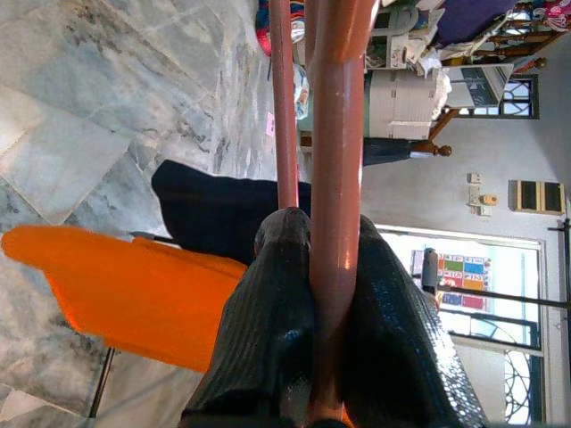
1. Roughly how far is the spot at pixel [24, 371] from the spot at pixel [16, 283] in the actual scene?
A string stretched from the spot at pixel [24, 371] to the spot at pixel [16, 283] would measure 0.206 m.
2. what is distance of the spot at pixel [70, 33] to the camera
In camera coordinates, the spot at pixel [70, 33] has a depth of 0.830 m.
3. From the camera's point of view, which is nearer: the spot at pixel [232, 304] or the spot at pixel [24, 371]?
Measured from the camera, the closer of the spot at pixel [232, 304] and the spot at pixel [24, 371] is the spot at pixel [232, 304].
4. For this image, is the camera closer to the spot at pixel [16, 283] or not, when compared with the spot at pixel [319, 359]?
nope
5. Give me the range from the camera to the spot at pixel [314, 81].
The depth of the spot at pixel [314, 81] is 0.062 m.
6. Tell me the distance from the camera to the spot at pixel [16, 50].
The distance from the camera to the spot at pixel [16, 50] comes out to 0.730 m.
